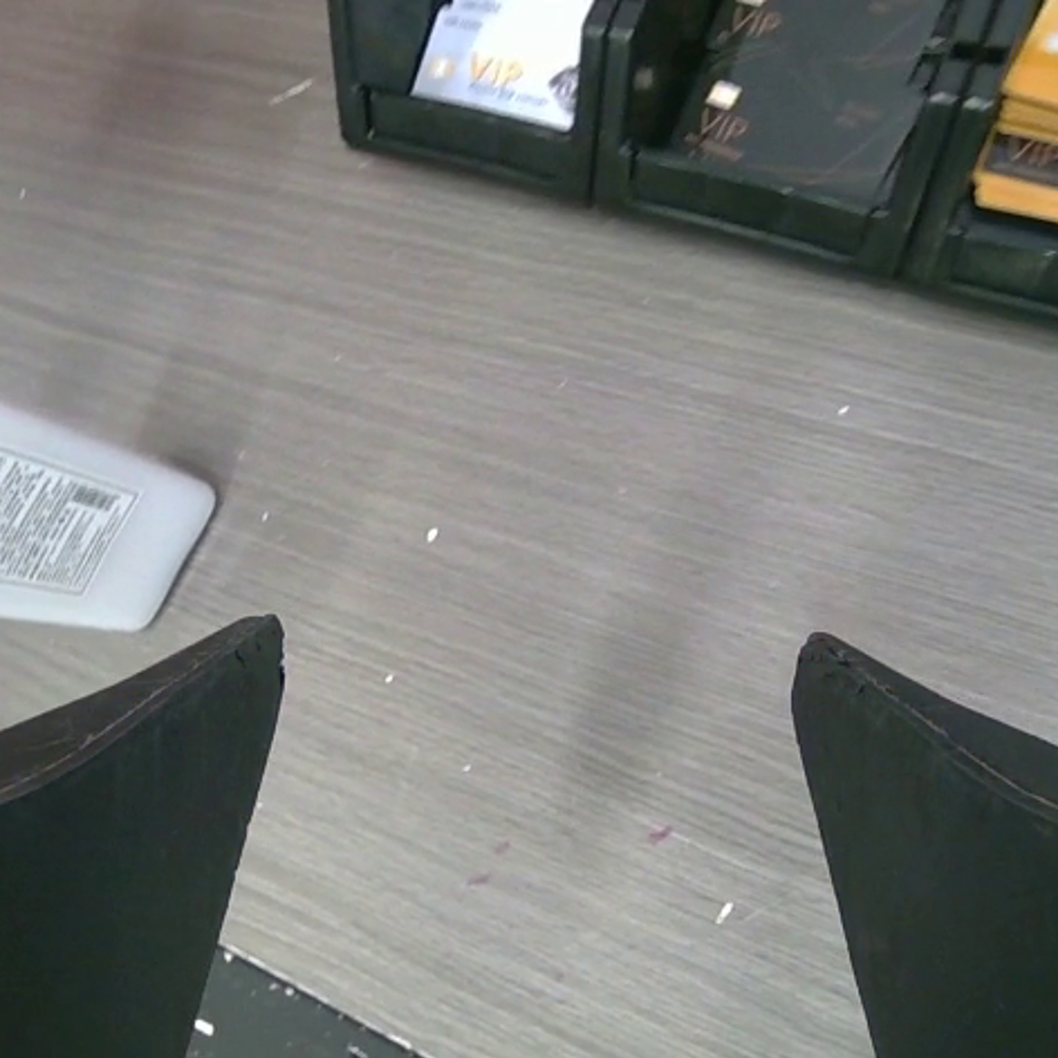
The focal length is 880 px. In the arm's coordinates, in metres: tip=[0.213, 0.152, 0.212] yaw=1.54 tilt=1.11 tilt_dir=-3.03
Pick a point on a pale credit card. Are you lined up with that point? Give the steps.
Pale credit card: pixel (503, 57)
Where the gripper would land if lowered straight down: (672, 691)
Error right in the image ≈ -0.065 m
Error up in the image ≈ 0.272 m
Image right, in the arm's axes = (cos(yaw), sin(yaw)) = (cos(1.54), sin(1.54)) = (0.031, 1.000)
Image up, in the arm's axes = (-sin(yaw), cos(yaw)) = (-1.000, 0.031)
Move = error right · image right + error up · image up = -0.065 · (0.031, 1.000) + 0.272 · (-1.000, 0.031) = (-0.274, -0.057) m
Goal = tip + move = (0.213, 0.152) + (-0.274, -0.057) = (-0.061, 0.095) m
Distance to move = √((-0.274)² + (-0.057)²) = 0.280 m
Lined up (within 0.02 m)? 0.280 ≥ 0.02, so no
